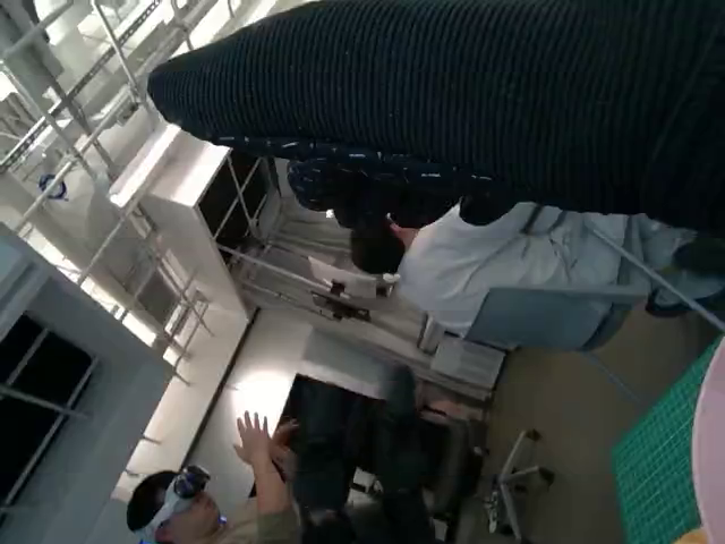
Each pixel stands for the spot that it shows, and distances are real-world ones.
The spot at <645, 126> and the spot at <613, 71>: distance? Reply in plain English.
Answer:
A straight line from the spot at <645, 126> to the spot at <613, 71> would be 0.8 centimeters long.
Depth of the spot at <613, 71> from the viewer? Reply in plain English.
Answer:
In camera coordinates, the spot at <613, 71> has a depth of 5.8 centimeters.
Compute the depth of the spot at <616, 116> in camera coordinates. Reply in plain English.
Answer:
The distance from the camera to the spot at <616, 116> is 6.0 centimeters.
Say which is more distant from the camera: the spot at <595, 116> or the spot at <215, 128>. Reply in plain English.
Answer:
In this photo, of the spot at <595, 116> and the spot at <215, 128>, the more distant one is the spot at <215, 128>.
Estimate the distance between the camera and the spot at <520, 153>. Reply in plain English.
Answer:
By my estimate, the spot at <520, 153> is 6.7 centimeters from the camera.
